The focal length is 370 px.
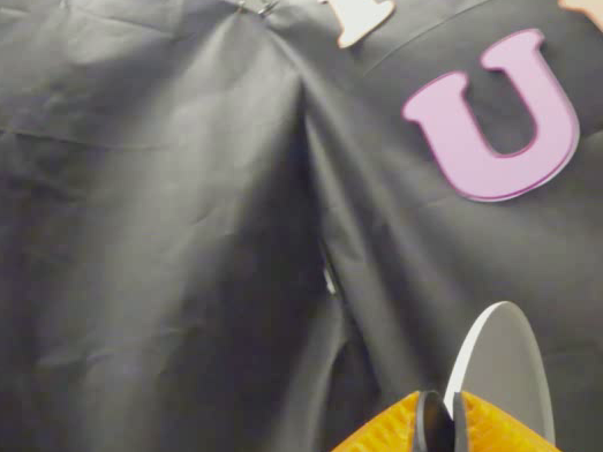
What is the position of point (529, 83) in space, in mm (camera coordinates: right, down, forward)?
(417, -330, 573)

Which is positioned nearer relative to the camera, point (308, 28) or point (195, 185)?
point (195, 185)

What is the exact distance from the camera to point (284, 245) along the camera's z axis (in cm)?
67.3

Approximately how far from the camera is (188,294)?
0.511 metres

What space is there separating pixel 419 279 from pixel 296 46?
1.014 metres

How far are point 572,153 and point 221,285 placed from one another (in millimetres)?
635

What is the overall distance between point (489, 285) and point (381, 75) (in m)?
0.646

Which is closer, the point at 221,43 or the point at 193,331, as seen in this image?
the point at 193,331

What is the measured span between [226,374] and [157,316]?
12.6cm

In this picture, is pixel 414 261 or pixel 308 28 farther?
pixel 308 28

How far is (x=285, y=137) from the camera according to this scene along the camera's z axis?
0.840 metres

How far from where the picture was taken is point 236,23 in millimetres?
1239

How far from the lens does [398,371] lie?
645 mm

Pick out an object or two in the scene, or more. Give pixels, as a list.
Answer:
- toilet lid (500, 367)
- black cloth wall (103, 240)

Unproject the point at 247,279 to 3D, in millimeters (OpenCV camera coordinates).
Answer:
(-89, 93, 576)

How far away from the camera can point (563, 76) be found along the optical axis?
1.711 ft

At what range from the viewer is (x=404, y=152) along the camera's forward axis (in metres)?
0.784

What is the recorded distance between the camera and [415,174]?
755 mm
